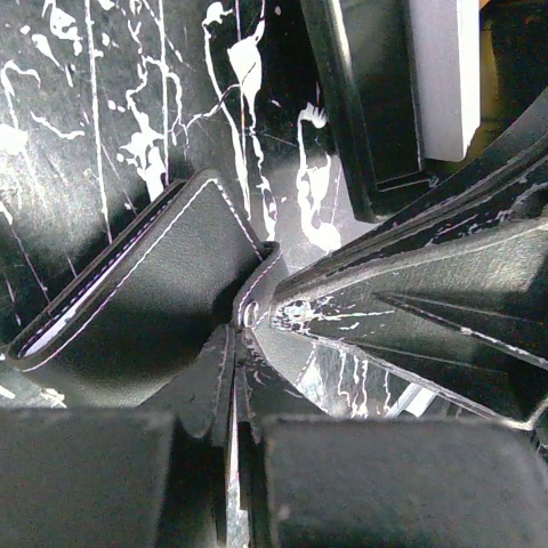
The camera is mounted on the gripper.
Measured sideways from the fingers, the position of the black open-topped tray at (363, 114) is 41 millimetres to the right.
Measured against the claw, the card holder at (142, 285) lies left.
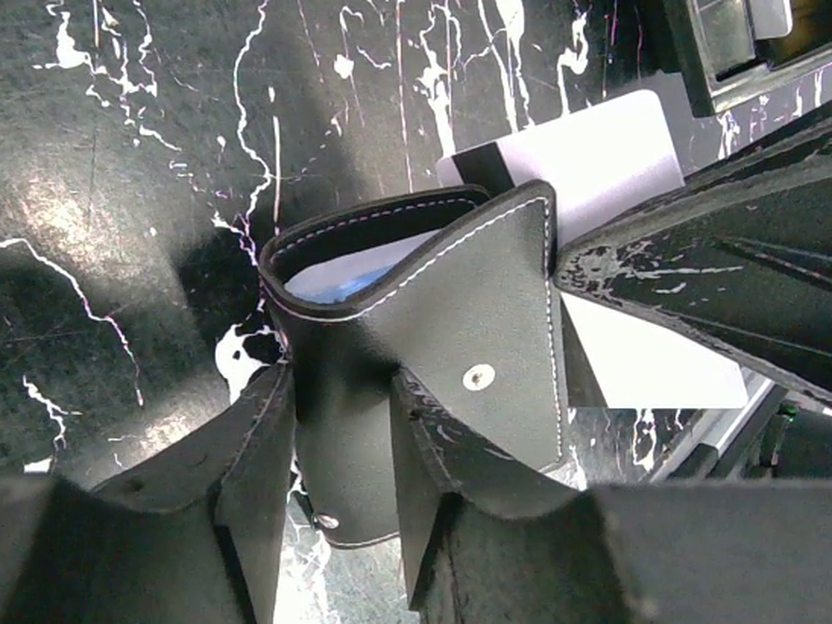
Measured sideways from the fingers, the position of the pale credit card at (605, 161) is 58 millimetres to the right.
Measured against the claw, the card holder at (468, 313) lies right.
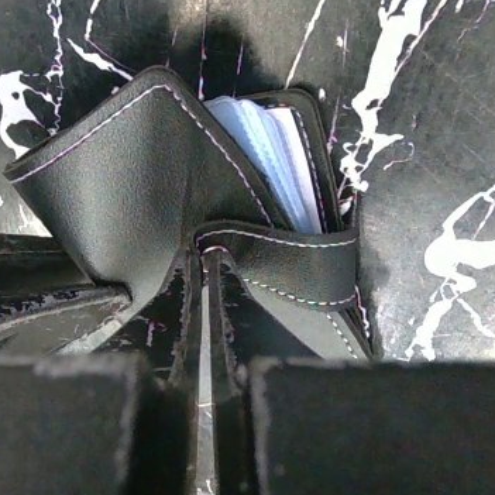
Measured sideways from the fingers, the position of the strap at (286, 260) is 21 millimetres to the right.
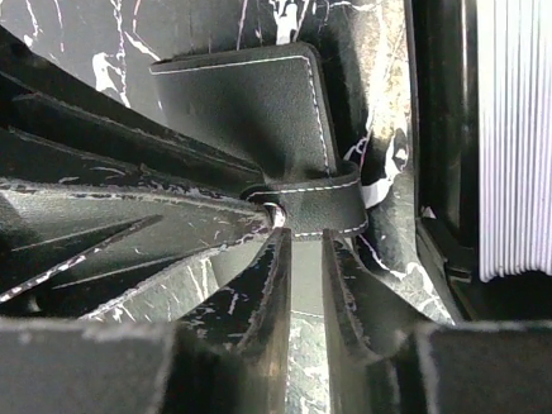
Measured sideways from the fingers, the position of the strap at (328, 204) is 6 millimetres to the right.
